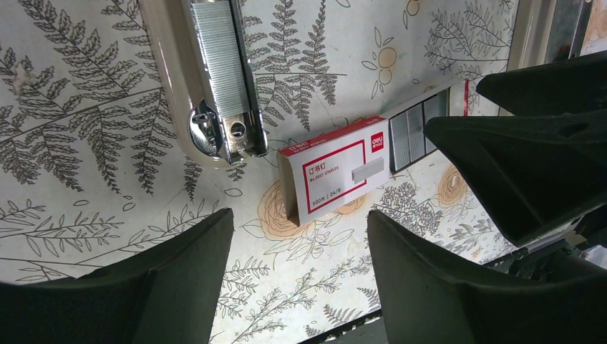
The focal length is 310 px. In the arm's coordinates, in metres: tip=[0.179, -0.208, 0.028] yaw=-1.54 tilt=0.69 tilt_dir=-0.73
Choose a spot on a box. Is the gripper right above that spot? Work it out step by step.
Box: pixel (333, 166)
Going straight down, the gripper lands at: (300, 213)
Error right in the image ~ 0.022 m
Error up in the image ~ 0.019 m
Image right, in the arm's axes = (cos(yaw), sin(yaw)) = (cos(-1.54), sin(-1.54)) = (0.031, -1.000)
Image up, in the arm's axes = (-sin(yaw), cos(yaw)) = (1.000, 0.031)
Move = error right * image right + error up * image up = 0.022 * (0.031, -1.000) + 0.019 * (1.000, 0.031) = (0.020, -0.021) m
Goal = tip + move = (0.179, -0.208) + (0.020, -0.021) = (0.199, -0.229) m
Distance to move = sqrt(0.020**2 + (-0.021)**2) = 0.029 m
Lined up (within 0.02 m)? 0.029 >= 0.02, so no
